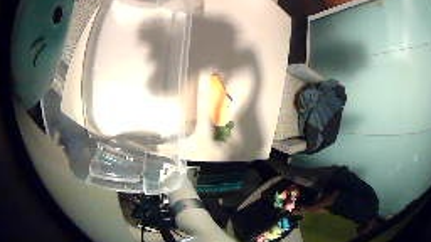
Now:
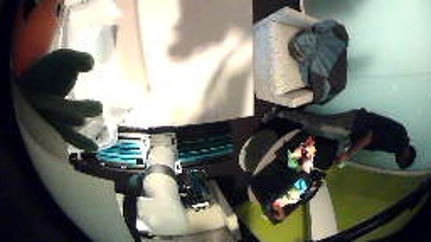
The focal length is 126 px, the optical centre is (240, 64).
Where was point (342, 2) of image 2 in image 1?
[345, 64]
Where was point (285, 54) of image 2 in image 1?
[290, 104]
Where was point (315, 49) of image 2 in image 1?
[316, 104]
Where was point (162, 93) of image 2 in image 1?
[204, 128]
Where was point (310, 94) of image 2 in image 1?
[304, 144]
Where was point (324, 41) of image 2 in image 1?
[325, 98]
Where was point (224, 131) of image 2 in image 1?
[238, 169]
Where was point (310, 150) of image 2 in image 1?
[294, 194]
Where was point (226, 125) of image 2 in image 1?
[239, 164]
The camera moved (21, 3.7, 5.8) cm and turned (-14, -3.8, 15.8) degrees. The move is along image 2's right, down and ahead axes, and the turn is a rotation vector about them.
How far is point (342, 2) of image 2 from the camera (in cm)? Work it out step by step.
Match in image 1: (345, 64)
Lens distortion: too large to triangulate
Estimated depth ≈ 147.1 cm
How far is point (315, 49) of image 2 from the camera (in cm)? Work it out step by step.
Match in image 1: (316, 104)
Lens distortion: too large to triangulate
Estimated depth ≈ 114.7 cm
